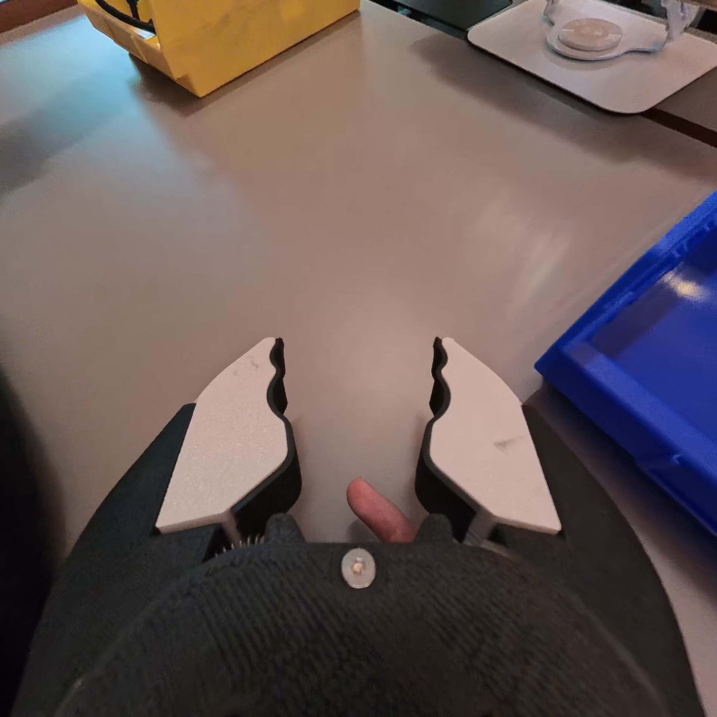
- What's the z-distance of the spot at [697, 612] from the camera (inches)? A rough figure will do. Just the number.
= 6
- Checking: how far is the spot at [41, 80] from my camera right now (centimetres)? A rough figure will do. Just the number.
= 39
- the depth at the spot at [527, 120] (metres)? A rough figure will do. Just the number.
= 0.29
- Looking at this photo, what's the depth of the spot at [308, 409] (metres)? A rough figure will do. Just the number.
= 0.19
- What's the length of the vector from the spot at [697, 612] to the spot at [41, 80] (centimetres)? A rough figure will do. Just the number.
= 79
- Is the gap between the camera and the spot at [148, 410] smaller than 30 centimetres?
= Yes.
